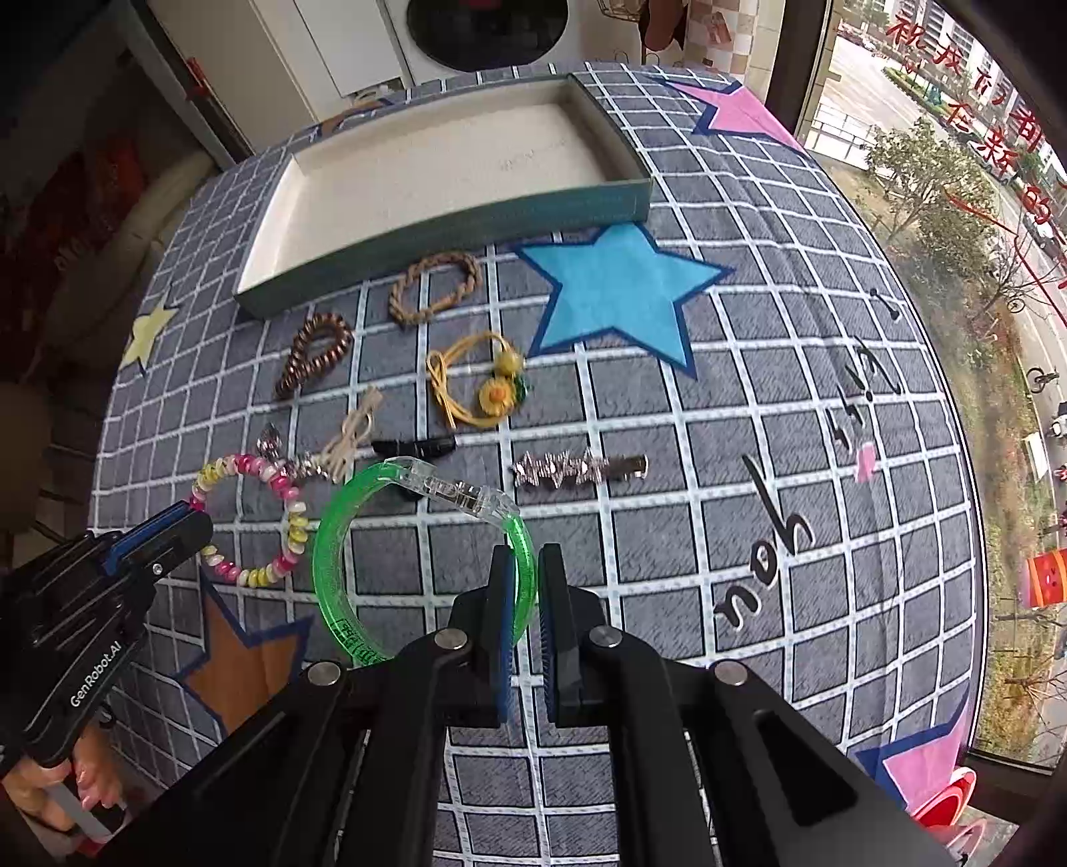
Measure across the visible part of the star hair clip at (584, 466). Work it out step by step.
Physical span ≈ 6.2 cm
Edge pixels: (514, 472), (646, 461)
Span in the image = √((646 - 514)² + (472 - 461)²) = 132 px
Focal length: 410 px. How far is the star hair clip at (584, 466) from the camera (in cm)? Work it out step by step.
Depth = focal length × physical span / span in the image = 410 × 6.2 / 132 = 19.3 cm
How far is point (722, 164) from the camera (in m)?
0.239
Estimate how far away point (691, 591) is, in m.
0.168
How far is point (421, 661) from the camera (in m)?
0.066
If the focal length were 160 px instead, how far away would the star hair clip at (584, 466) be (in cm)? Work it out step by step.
Depth = focal length × physical span / span in the image = 160 × 6.2 / 132 = 7.5 cm
